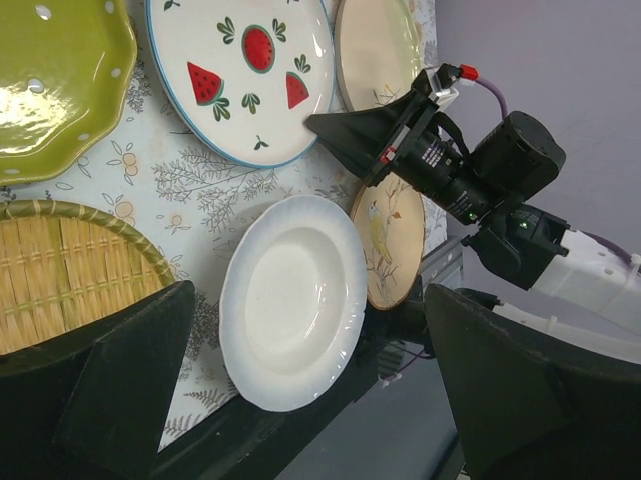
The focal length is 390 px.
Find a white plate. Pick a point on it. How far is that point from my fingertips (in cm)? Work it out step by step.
Where the fingertips would meet: at (309, 291), depth ~ 14.9 cm
White plate: at (294, 290), depth ~ 41.5 cm
Forward = object depth - fingertip depth = 41.5 - 14.9 = 26.6 cm
Right of the fingertips ~ -1.7 cm
Down from the fingertips ~ 3.1 cm
Distance = sqrt(forward**2 + right**2 + down**2) = sqrt(26.6**2 + (-1.7)**2 + 3.1**2) = 26.8 cm
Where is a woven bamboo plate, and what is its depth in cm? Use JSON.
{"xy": [76, 264], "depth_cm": 24.8}
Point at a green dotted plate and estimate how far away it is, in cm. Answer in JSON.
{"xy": [70, 49], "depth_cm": 24.0}
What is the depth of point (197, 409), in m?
0.343
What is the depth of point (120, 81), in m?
0.252
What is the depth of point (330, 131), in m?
0.403
